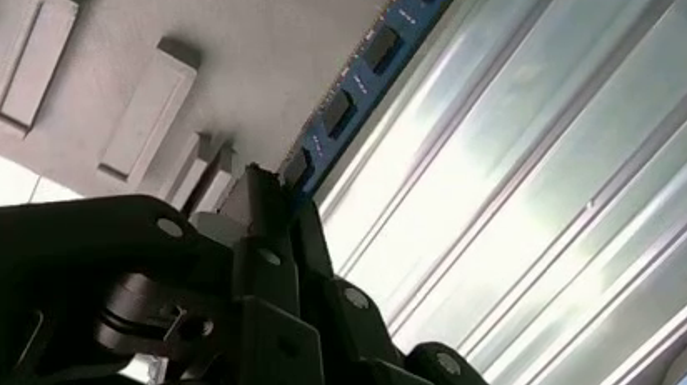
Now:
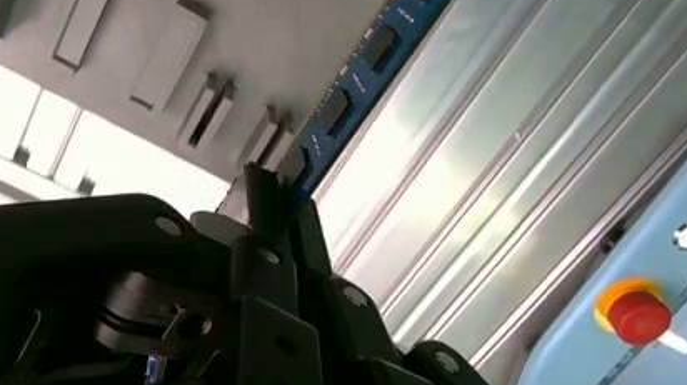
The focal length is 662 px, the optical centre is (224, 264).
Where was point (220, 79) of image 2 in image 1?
[215, 140]
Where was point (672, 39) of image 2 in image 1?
out of view
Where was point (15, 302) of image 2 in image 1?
on the gripper
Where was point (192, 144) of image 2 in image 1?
hidden
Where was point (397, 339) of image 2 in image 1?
out of view
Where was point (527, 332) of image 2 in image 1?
out of view
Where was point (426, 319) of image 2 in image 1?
out of view
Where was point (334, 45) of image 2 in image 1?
hidden
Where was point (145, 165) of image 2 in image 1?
hidden
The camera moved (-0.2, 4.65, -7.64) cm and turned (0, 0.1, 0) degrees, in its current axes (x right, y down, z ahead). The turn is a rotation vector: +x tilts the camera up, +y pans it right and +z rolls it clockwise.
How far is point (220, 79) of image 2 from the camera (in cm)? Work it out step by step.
Match in image 1: (215, 140)
Lens distortion: small
Without the rotation = (215, 140) rotated by (0, -0.1, 0) degrees = (214, 140)
Parallax in y = 140 - 79 = 61 px
Pixels from centre = 140 - 264 = -124 px
Depth = (focal length * move down - pixels from centre * move ahead) / parallax = (662 * 4.65 - (-124) * (-7.64)) / 61 = (3078.3 - 947.36) / 61 = 2130.94 / 61 = 34.9 cm
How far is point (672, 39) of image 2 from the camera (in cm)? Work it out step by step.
Match in image 1: out of view, so can't triangulate
Estimated depth ≈ 33.4 cm
